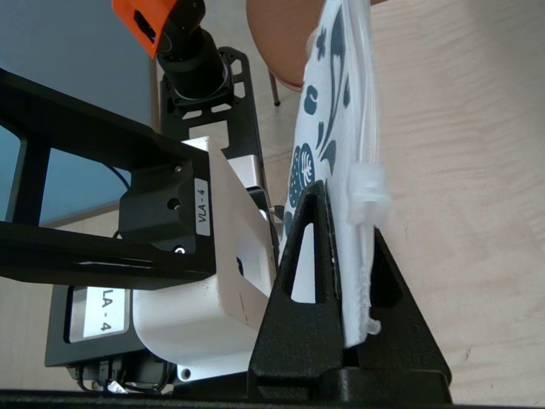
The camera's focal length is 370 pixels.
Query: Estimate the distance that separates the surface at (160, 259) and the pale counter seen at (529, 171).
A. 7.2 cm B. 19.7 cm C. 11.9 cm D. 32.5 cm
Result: D
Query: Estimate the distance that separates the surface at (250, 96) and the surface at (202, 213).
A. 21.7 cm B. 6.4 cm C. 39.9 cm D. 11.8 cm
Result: C
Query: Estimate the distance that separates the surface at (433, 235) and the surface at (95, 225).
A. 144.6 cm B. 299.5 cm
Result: A
